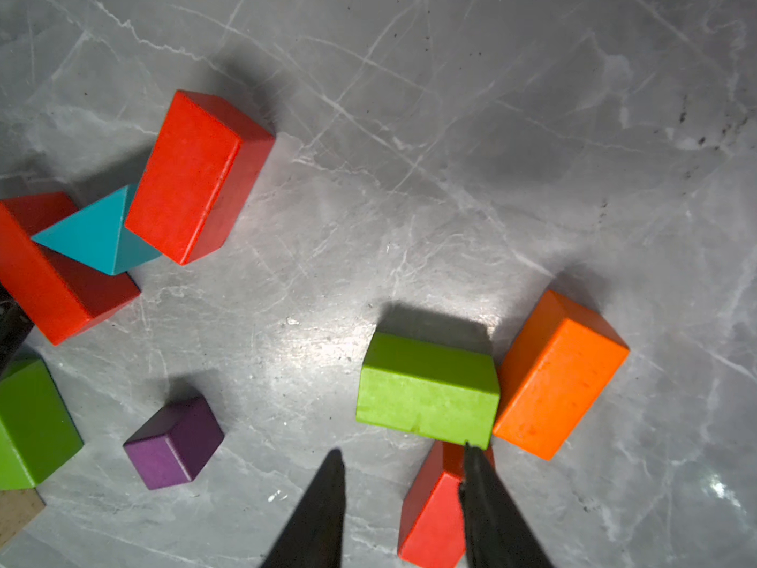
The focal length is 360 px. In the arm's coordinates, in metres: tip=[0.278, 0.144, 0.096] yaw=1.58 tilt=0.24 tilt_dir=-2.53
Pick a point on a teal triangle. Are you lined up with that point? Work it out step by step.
Teal triangle: at (87, 237)
Going straight down, the gripper lands at: (414, 323)
Offset right in the image ≈ -0.140 m
Offset up in the image ≈ 0.044 m
Image right, in the arm's axes = (cos(yaw), sin(yaw)) = (cos(1.58), sin(1.58)) = (-0.009, 1.000)
Image up, in the arm's axes = (-sin(yaw), cos(yaw)) = (-1.000, -0.009)
Move = offset right × image right + offset up × image up = -0.140 × (-0.009, 1.000) + 0.044 × (-1.000, -0.009) = (-0.043, -0.140) m
Goal = tip + move = (0.278, 0.144) + (-0.043, -0.140) = (0.235, 0.004) m
Distance to move = √((-0.043)² + (-0.140)²) = 0.146 m
Lined up (within 0.02 m)? 0.146 ≥ 0.02, so no
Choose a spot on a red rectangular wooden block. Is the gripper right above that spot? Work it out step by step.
Red rectangular wooden block: at (62, 292)
Going straight down, the gripper lands at: (414, 323)
Offset right in the image ≈ -0.158 m
Offset up in the image ≈ 0.019 m
Image right, in the arm's axes = (cos(yaw), sin(yaw)) = (cos(1.58), sin(1.58)) = (-0.009, 1.000)
Image up, in the arm's axes = (-sin(yaw), cos(yaw)) = (-1.000, -0.009)
Move = offset right × image right + offset up × image up = -0.158 × (-0.009, 1.000) + 0.019 × (-1.000, -0.009) = (-0.018, -0.158) m
Goal = tip + move = (0.278, 0.144) + (-0.018, -0.158) = (0.260, -0.014) m
Distance to move = √((-0.018)² + (-0.158)²) = 0.159 m
Lined up (within 0.02 m)? 0.159 ≥ 0.02, so no
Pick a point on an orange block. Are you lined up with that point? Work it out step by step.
Orange block: at (566, 355)
Going straight down, the gripper lands at: (414, 323)
Offset right in the image ≈ 0.063 m
Offset up in the image ≈ 0.003 m
Image right, in the arm's axes = (cos(yaw), sin(yaw)) = (cos(1.58), sin(1.58)) = (-0.009, 1.000)
Image up, in the arm's axes = (-sin(yaw), cos(yaw)) = (-1.000, -0.009)
Move = offset right × image right + offset up × image up = 0.063 × (-0.009, 1.000) + 0.003 × (-1.000, -0.009) = (-0.004, 0.063) m
Goal = tip + move = (0.278, 0.144) + (-0.004, 0.063) = (0.274, 0.207) m
Distance to move = √((-0.004)² + 0.063²) = 0.063 m
Lined up (within 0.02 m)? 0.063 ≥ 0.02, so no
